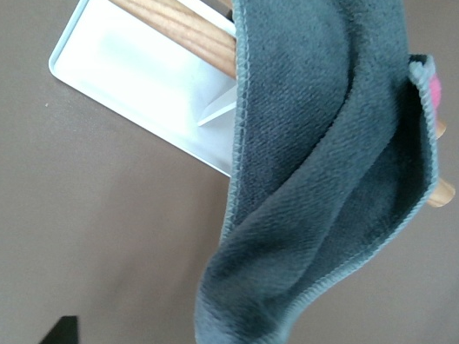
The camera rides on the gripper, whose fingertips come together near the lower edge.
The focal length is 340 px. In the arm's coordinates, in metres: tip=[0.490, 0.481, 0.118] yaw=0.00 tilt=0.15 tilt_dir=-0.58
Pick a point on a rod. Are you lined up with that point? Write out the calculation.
Rod: at (166, 14)
Going straight down, the gripper lands at: (156, 251)
Error right in the picture ≈ 0.008 m
Error up in the picture ≈ 0.159 m
Picture right, in the arm's axes = (cos(yaw), sin(yaw)) = (cos(0.00), sin(0.00)) = (1.000, 0.000)
Picture up, in the arm's axes = (-sin(yaw), cos(yaw)) = (0.000, 1.000)
Move = error right × picture right + error up × picture up = 0.008 × (1.000, 0.000) + 0.159 × (0.000, 1.000) = (0.008, 0.159) m
Target = tip + move = (0.490, 0.481) + (0.008, 0.159) = (0.498, 0.640) m
Distance to move = √(0.008² + 0.159²) = 0.159 m
Lined up (within 0.02 m)? 0.159 ≥ 0.02, so no
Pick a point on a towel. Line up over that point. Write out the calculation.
Towel: at (323, 188)
Going straight down, the gripper lands at: (156, 251)
Error right in the picture ≈ 0.061 m
Error up in the picture ≈ 0.070 m
Picture right, in the arm's axes = (cos(yaw), sin(yaw)) = (cos(0.00), sin(0.00)) = (1.000, 0.000)
Picture up, in the arm's axes = (-sin(yaw), cos(yaw)) = (0.000, 1.000)
Move = error right × picture right + error up × picture up = 0.061 × (1.000, 0.000) + 0.070 × (0.000, 1.000) = (0.061, 0.070) m
Target = tip + move = (0.490, 0.481) + (0.061, 0.070) = (0.551, 0.551) m
Distance to move = √(0.061² + 0.070²) = 0.093 m
Lined up to begin with (within 0.02 m)? 0.093 ≥ 0.02, so no
